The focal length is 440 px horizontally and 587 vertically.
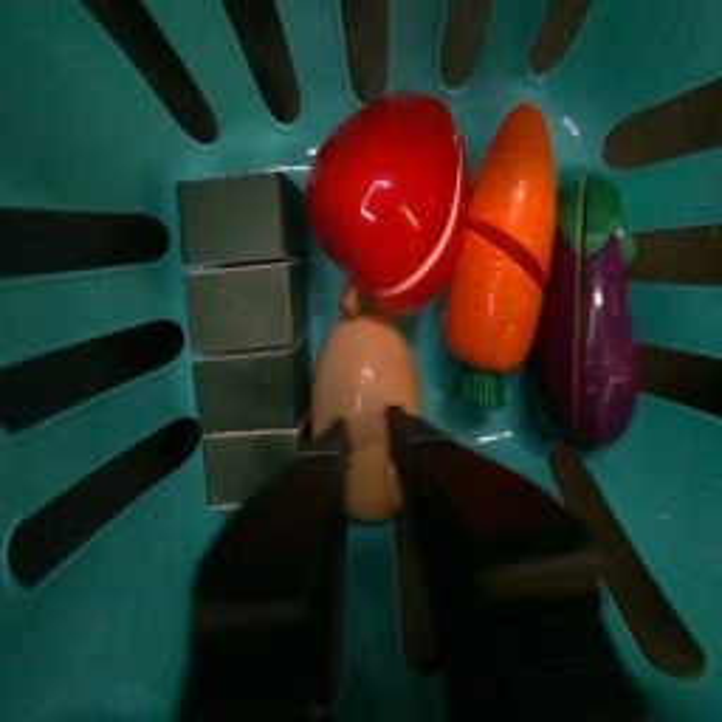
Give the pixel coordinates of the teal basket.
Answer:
(114,170)

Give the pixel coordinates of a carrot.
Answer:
(500, 241)

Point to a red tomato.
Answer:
[387, 193]

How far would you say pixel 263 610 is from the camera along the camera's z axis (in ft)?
0.227

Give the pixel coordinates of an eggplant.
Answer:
(588, 311)

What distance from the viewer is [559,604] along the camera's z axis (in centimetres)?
7.1

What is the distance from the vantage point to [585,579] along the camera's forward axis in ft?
0.234

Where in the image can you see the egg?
(362,368)

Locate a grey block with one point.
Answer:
[249,339]

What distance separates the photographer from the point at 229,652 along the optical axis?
6.9 centimetres

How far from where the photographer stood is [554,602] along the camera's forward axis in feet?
0.233
